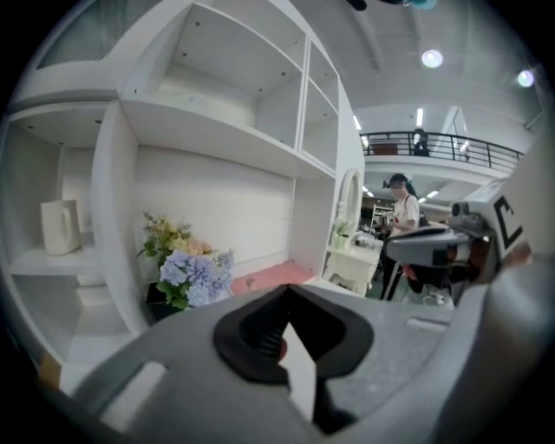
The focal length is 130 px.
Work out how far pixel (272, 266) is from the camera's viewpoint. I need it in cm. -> 74.1 centimeters.
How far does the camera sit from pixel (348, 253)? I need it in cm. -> I'd say 111.9 centimeters.
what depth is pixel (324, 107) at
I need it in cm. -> Roughly 48.2 centimeters from the viewpoint.
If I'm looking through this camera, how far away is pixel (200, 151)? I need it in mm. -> I'd say 356 millimeters.
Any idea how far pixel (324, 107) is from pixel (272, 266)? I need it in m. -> roughly 0.876 meters
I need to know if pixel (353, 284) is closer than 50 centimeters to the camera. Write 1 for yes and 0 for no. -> 0
